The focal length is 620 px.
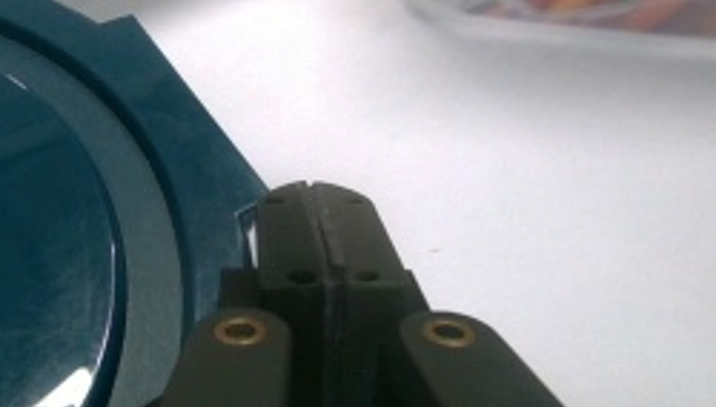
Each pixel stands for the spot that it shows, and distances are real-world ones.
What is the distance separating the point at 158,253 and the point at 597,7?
0.590 ft

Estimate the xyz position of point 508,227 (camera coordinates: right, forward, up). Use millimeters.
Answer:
(44, 197, -8)

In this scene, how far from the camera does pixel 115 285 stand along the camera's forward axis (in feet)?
0.397

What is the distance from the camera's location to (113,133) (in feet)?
0.485

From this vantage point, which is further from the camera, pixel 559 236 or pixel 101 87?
pixel 559 236

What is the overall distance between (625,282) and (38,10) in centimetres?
18.5

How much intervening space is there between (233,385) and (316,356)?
0.021 metres

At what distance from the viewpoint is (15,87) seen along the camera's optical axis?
14.8 centimetres

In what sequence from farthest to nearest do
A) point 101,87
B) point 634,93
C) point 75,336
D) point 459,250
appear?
point 634,93, point 459,250, point 101,87, point 75,336

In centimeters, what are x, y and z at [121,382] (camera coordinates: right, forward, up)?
(-4.4, 10.9, -3.3)

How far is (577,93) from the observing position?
0.779 feet

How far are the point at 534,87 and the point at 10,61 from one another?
0.563 ft

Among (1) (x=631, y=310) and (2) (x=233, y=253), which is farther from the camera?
(1) (x=631, y=310)

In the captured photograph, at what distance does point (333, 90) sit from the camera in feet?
0.694

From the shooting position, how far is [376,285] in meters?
0.088

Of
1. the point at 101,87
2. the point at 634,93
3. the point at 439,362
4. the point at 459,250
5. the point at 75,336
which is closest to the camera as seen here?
the point at 439,362

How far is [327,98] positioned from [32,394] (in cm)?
13.5

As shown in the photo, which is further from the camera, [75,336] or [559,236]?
[559,236]

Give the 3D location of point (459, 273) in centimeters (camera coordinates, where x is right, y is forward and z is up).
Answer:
(2.8, 18.3, -2.0)

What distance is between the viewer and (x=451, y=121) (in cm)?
21.6

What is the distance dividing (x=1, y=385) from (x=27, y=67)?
0.087 meters

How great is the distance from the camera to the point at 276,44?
217 mm

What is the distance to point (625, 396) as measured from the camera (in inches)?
6.86
